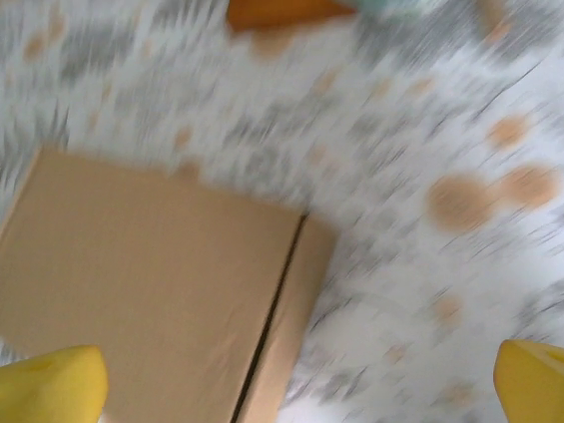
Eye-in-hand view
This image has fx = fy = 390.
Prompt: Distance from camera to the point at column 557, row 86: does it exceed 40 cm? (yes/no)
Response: no

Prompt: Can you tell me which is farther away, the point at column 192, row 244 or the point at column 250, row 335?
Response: the point at column 192, row 244

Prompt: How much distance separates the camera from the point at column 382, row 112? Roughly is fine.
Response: 28 cm

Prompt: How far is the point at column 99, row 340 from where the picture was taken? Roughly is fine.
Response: 26 cm

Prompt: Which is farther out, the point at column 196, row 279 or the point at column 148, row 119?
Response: the point at column 148, row 119

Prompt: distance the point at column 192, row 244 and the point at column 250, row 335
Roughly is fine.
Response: 7 cm

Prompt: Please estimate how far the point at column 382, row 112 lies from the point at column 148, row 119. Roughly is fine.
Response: 23 cm

